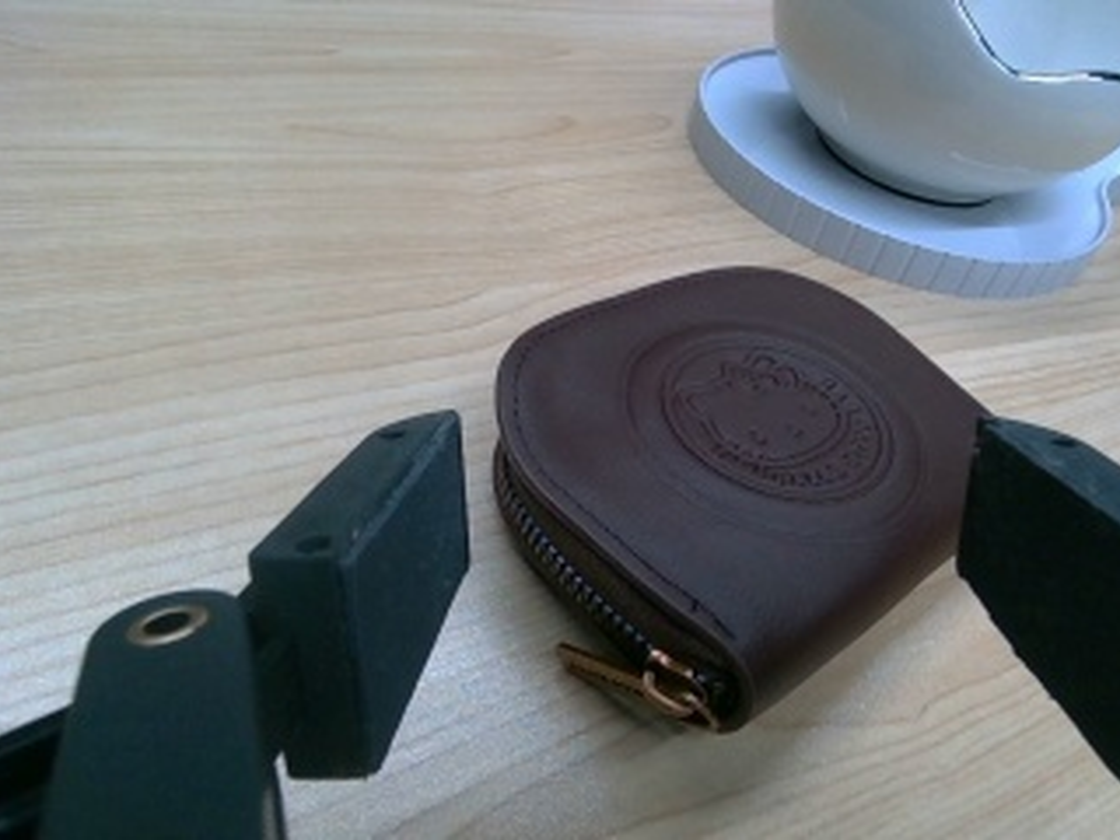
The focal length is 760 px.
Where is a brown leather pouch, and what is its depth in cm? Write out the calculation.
Position in the image: (736, 446)
Endpoints: (585, 306), (856, 636)
Size in pixels = √((856 - 585)² + (636 - 306)²) = 427 px
True size ≈ 8.7 cm
Distance = focal length × true size / size in pixels = 760 × 8.7 / 427 = 15.5 cm
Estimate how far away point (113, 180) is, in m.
0.210
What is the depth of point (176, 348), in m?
0.174
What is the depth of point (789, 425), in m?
0.153
